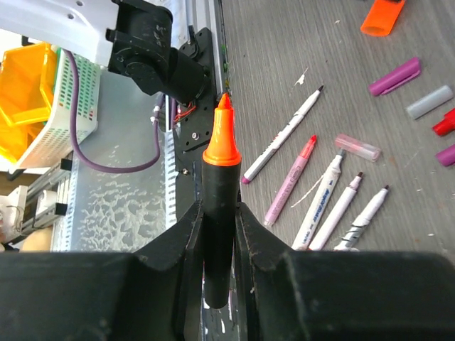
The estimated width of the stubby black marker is 1.4 cm.
